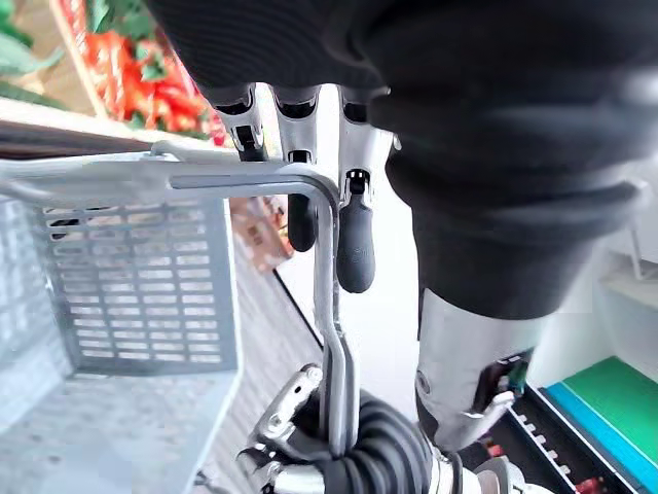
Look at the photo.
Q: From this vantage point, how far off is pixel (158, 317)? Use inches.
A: 13.6 in.
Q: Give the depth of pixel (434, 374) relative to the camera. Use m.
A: 0.111 m.
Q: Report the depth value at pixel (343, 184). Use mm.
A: 143 mm.
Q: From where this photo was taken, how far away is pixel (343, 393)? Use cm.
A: 17.5 cm.
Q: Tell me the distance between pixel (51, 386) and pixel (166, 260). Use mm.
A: 179 mm.
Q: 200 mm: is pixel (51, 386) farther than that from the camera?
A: Yes.
